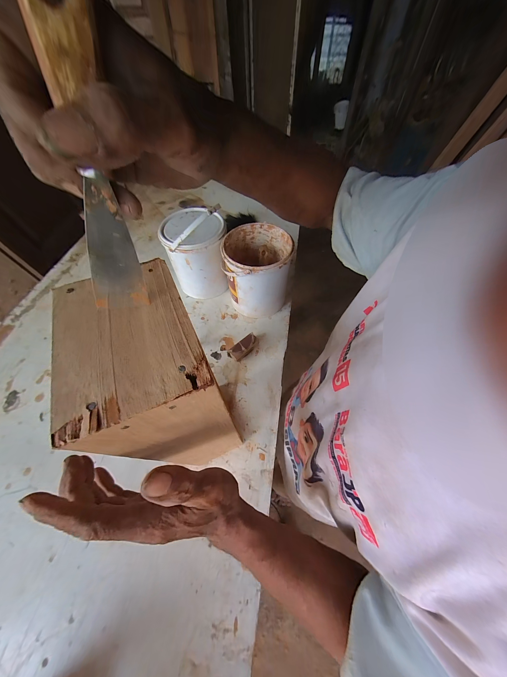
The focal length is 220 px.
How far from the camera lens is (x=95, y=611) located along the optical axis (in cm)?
35.7

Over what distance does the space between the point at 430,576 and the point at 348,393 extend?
0.135 m

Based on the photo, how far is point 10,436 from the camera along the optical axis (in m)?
0.501

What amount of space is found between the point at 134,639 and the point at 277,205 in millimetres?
680

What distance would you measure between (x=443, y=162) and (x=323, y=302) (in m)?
1.471

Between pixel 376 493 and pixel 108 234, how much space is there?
0.281 metres

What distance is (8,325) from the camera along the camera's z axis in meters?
0.661

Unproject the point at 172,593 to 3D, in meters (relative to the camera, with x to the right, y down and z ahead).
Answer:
(-0.136, 0.428, 0.364)

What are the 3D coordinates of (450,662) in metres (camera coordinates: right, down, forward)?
(0.120, 0.197, 0.132)

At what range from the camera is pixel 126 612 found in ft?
1.162

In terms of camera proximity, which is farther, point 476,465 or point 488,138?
point 488,138

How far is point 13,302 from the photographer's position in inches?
71.62

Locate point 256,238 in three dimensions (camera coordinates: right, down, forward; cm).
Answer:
(0.9, -28.7, 62.3)

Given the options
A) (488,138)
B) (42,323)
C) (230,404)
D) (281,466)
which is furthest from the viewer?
(488,138)

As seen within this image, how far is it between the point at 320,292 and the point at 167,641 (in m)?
1.715

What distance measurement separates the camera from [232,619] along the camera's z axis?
0.349 metres

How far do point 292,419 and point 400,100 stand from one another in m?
2.489

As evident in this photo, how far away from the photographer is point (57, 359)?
0.160 meters

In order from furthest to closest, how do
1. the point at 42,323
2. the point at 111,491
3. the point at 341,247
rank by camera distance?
1. the point at 42,323
2. the point at 341,247
3. the point at 111,491

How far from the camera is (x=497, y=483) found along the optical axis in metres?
0.113

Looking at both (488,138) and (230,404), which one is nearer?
(230,404)

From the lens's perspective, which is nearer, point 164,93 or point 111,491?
point 164,93

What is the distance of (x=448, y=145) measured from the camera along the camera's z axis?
5.383 ft
